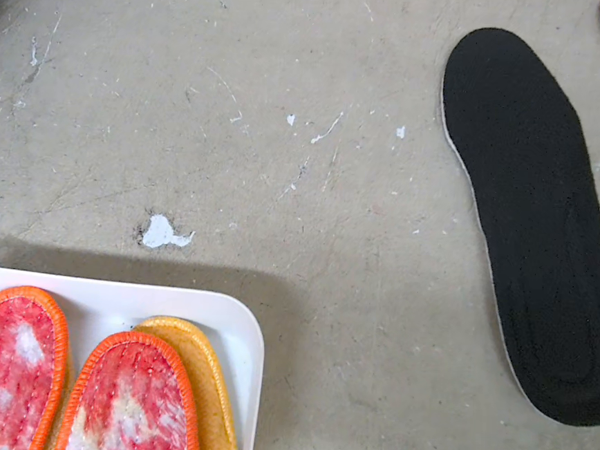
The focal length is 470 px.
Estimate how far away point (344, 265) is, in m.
0.271
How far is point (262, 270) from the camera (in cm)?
27.3
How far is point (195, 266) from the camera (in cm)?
27.6
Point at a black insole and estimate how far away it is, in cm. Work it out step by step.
Pixel: (510, 117)
Opposite edges: (486, 28), (594, 424)
Size in the image = √((594 − 486)² + (424 − 28)²) = 410 px
Real size ≈ 24.0 cm
Depth = focal length × real size / size in the image = 470 × 24.0 / 410 = 27.5 cm
